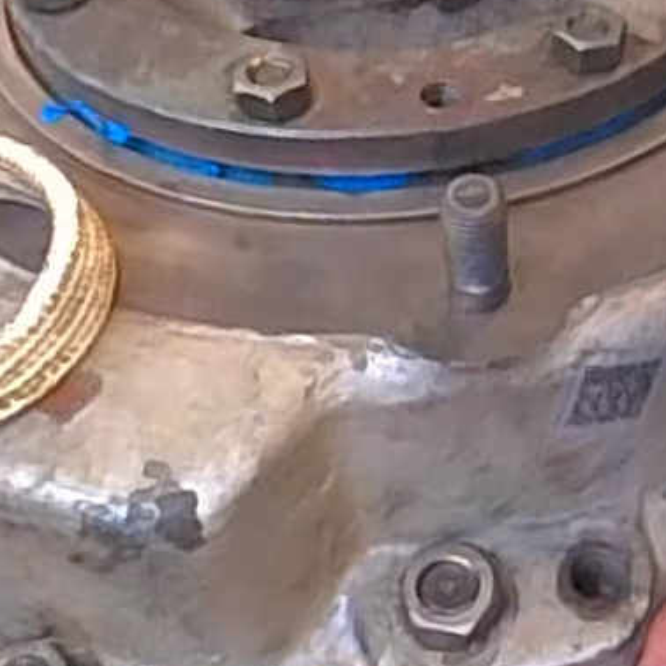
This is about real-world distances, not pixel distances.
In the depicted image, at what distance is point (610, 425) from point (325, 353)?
0.08m

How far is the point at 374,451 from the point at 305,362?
3.1 cm

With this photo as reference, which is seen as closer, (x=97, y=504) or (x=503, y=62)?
(x=97, y=504)

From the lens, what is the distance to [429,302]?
11.73 inches

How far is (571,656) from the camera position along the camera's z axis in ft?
1.04

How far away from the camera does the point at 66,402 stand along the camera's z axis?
0.969 ft

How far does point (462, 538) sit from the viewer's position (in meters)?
0.34

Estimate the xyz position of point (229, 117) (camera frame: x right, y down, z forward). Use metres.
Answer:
(-0.027, -0.057, 0.319)

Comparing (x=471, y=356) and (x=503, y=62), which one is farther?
(x=503, y=62)

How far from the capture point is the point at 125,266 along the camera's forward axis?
12.53 inches

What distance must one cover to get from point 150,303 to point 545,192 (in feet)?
0.34

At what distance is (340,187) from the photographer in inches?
12.74

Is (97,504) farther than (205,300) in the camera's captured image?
No

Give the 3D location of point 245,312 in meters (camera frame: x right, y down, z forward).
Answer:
(-0.021, -0.006, 0.305)

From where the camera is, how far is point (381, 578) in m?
0.34

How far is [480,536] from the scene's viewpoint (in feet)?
1.11

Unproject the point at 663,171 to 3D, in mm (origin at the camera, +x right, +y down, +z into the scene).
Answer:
(89, -43, 316)

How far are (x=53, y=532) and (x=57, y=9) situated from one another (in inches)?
6.06

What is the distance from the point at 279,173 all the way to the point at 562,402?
9.7cm

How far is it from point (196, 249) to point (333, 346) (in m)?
0.05

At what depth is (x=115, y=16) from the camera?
0.35m
